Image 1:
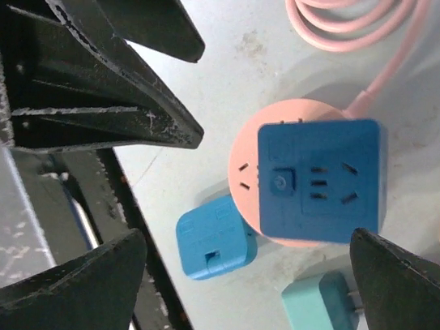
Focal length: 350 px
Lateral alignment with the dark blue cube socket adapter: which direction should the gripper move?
Left.
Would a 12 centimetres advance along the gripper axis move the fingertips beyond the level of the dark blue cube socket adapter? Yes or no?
Yes.
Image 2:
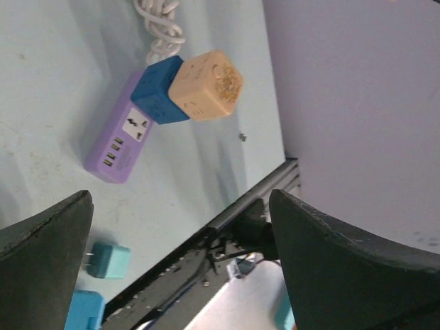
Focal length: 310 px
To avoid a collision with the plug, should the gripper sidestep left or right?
Right.
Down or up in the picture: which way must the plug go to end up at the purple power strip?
Down.
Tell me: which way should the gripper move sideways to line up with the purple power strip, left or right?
Left.
